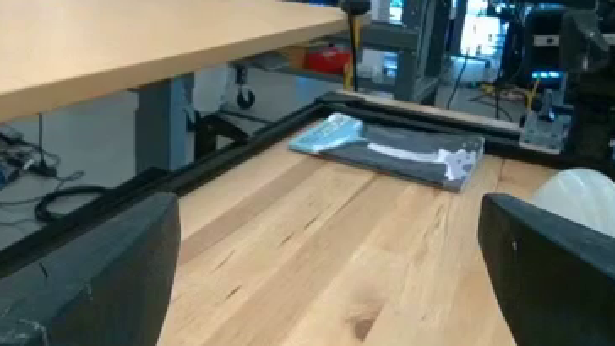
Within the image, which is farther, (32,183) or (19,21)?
(32,183)

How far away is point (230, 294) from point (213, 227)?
100mm

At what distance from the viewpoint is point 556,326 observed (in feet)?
0.285

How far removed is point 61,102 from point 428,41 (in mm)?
1946

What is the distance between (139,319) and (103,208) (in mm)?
439

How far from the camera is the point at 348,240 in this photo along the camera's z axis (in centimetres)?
50.0

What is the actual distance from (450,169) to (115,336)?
60.0 centimetres

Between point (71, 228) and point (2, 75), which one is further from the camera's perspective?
point (2, 75)

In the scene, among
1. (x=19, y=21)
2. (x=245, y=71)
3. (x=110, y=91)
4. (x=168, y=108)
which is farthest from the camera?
(x=245, y=71)

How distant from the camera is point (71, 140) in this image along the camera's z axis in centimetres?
244.8

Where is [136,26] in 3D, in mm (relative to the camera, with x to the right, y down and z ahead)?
(-259, -222, 800)

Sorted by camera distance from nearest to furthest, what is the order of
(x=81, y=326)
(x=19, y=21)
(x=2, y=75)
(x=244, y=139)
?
(x=81, y=326) → (x=2, y=75) → (x=244, y=139) → (x=19, y=21)

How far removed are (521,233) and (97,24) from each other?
796mm

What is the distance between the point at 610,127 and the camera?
0.667 metres

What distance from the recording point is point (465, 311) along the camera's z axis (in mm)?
423

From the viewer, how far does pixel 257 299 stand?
411 millimetres

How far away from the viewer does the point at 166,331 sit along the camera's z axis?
0.370m

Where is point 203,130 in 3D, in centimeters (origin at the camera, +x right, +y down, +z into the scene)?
(-13.3, -5.5, 69.3)

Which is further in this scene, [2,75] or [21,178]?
[21,178]

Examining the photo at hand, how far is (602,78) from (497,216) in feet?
2.049

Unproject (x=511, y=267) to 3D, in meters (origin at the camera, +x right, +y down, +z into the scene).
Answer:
(0.036, 0.016, 0.099)

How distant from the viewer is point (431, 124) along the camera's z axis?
2.607 feet

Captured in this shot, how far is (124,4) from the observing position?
100.4 centimetres
